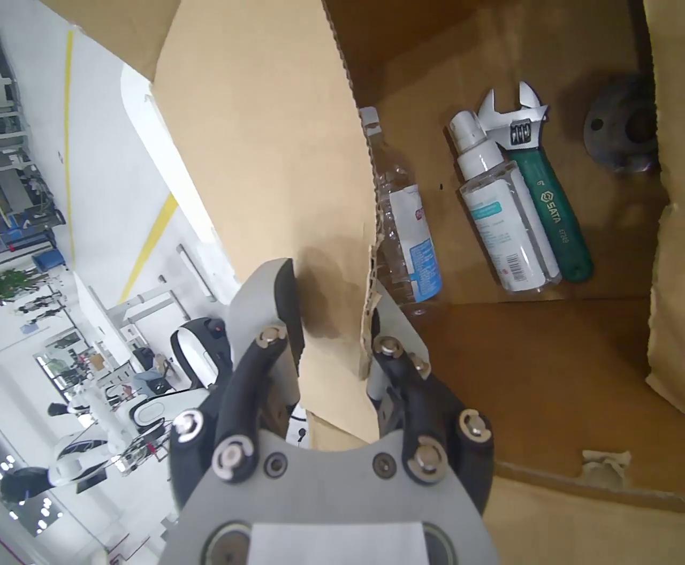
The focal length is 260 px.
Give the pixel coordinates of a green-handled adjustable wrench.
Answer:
(541, 176)

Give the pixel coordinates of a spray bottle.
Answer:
[502,213]

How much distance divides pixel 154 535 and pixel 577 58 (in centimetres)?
837.6

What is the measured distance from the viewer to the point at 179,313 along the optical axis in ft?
7.71

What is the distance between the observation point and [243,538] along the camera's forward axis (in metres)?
0.05

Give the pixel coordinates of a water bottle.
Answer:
[406, 230]

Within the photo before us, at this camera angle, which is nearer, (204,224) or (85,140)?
(204,224)

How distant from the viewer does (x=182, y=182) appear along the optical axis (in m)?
0.44

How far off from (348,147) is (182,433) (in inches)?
3.72

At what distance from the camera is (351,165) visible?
0.267ft

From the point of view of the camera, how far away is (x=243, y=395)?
72mm

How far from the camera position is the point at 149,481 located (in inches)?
203.32

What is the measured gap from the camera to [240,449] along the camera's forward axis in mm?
58

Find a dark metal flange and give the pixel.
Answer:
(621, 128)

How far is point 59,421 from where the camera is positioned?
13.624 ft

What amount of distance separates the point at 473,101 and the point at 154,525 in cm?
821.3

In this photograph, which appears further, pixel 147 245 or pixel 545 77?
pixel 147 245

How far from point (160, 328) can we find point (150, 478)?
4.76 metres

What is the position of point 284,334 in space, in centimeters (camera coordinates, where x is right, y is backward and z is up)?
(-1.7, -9.2, -1.8)

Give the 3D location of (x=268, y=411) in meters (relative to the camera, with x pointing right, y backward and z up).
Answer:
(-0.020, -0.077, -0.039)

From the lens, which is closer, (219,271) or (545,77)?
(545,77)
